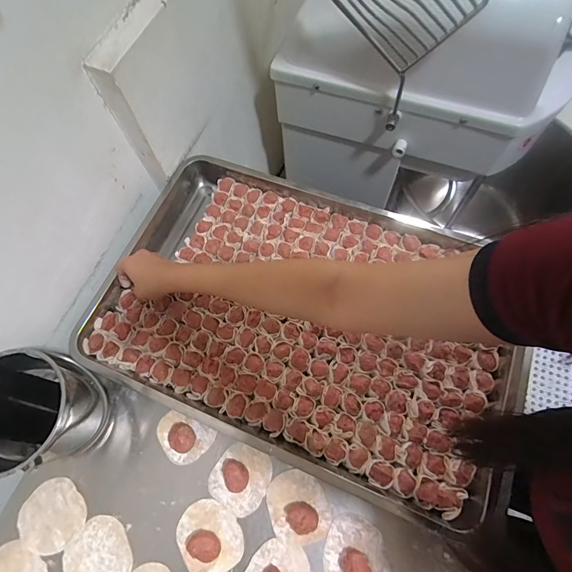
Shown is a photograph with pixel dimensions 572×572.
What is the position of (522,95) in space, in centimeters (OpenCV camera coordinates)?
(39.1, -31.6, 59.3)

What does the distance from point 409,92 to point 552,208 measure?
798mm

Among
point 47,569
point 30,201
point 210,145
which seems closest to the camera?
point 30,201

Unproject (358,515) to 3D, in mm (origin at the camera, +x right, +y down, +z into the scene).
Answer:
(92, 292, 455)

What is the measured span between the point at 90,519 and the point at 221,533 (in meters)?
0.17

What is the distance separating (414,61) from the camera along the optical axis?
20.81 inches

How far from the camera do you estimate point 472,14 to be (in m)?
0.45

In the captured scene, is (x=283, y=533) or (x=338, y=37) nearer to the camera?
(x=283, y=533)

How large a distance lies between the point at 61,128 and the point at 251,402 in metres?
0.41

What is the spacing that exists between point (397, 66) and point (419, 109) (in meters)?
0.09

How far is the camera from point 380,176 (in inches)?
31.90

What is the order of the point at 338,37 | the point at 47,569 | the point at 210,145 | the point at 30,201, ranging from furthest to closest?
the point at 210,145 → the point at 338,37 → the point at 47,569 → the point at 30,201

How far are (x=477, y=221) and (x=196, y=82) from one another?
0.95 metres

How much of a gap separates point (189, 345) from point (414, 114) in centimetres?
53.9

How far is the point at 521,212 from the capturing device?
1.11 m

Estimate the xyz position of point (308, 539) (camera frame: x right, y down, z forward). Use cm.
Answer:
(2.7, 31.4, 44.4)

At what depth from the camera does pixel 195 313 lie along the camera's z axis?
53.7cm

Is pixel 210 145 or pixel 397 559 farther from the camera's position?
pixel 210 145

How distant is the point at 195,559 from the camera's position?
443 millimetres

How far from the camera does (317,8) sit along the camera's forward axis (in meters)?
0.54

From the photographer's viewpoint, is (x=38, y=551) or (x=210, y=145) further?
(x=210, y=145)

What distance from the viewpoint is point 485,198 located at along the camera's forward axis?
43.11 inches

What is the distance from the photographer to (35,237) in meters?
0.43
